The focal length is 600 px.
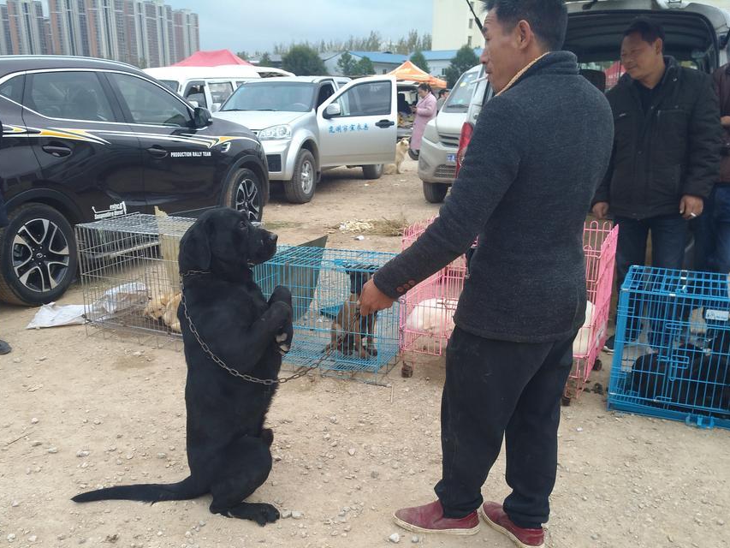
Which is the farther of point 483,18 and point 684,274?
point 684,274

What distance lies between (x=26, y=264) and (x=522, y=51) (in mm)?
4537

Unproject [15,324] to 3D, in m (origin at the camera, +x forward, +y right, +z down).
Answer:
(4.84, -2.88, 0.42)

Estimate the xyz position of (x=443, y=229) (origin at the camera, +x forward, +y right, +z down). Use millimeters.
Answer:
(1987, 258, -145)

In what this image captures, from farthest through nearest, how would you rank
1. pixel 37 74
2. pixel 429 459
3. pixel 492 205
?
pixel 37 74, pixel 429 459, pixel 492 205

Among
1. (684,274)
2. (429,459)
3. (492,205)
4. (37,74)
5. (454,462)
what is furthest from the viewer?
(37,74)

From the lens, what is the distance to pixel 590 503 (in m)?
2.83

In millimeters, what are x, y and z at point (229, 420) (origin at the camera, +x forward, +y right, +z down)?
(2555, -581, 630)

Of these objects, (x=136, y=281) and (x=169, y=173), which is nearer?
(x=136, y=281)

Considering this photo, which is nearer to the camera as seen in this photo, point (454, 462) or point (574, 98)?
point (574, 98)

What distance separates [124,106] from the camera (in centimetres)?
597

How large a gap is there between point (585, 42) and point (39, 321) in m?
4.99

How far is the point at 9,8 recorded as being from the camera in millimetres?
16194

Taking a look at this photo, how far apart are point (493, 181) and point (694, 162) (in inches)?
101

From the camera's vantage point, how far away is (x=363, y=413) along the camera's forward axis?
11.9 ft

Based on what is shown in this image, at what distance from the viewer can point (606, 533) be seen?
263cm

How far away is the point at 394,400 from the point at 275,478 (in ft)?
3.41

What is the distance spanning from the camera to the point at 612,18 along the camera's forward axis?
440 cm

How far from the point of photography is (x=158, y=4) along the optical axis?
29.7 m

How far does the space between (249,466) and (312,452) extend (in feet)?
2.40

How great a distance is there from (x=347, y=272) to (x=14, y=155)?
3.05 metres

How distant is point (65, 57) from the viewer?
5.72 metres

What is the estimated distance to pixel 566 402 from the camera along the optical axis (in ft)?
12.2
